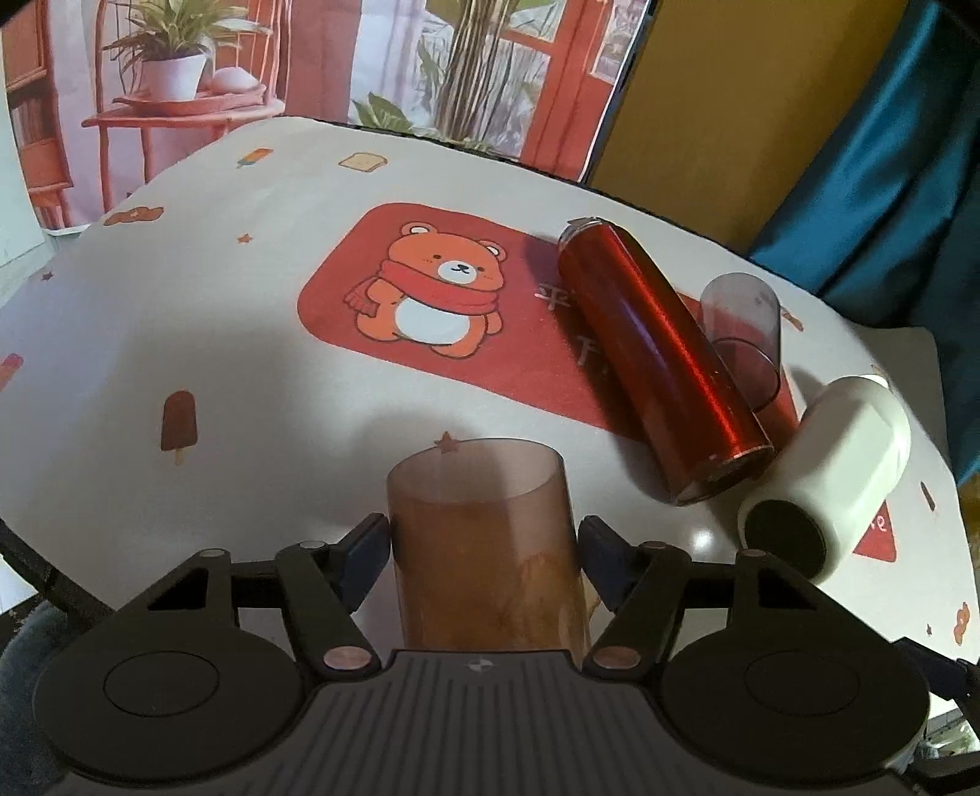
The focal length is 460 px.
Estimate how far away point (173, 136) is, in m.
0.533
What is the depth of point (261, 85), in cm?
49.8
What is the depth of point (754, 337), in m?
0.253
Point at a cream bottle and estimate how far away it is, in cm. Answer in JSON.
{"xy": [827, 477], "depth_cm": 17.6}
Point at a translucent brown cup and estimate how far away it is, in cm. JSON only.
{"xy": [485, 540], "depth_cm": 11.6}
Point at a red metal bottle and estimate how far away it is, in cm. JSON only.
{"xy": [661, 360], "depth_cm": 22.4}
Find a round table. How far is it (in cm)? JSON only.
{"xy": [184, 295], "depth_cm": 23.4}
